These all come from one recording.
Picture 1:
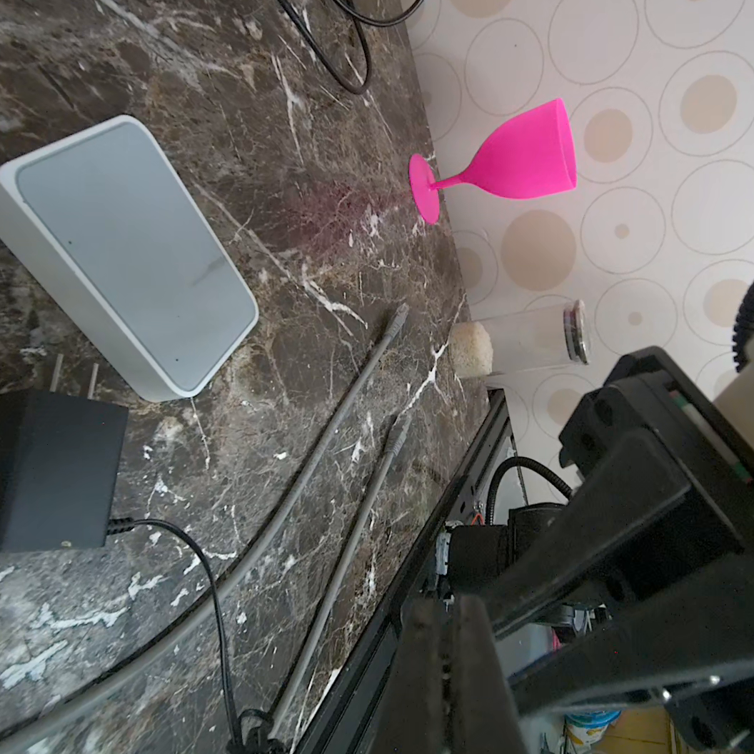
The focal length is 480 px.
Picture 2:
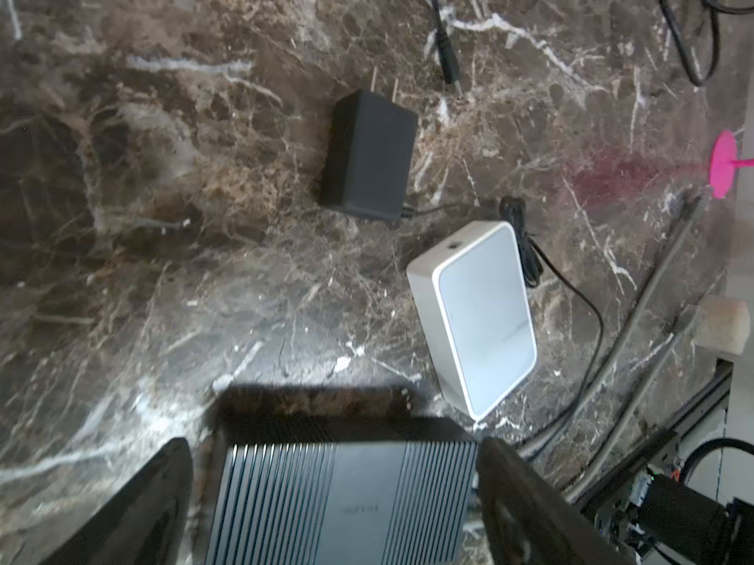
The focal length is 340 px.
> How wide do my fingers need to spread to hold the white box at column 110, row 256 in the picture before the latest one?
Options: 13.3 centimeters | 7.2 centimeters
7.2 centimeters
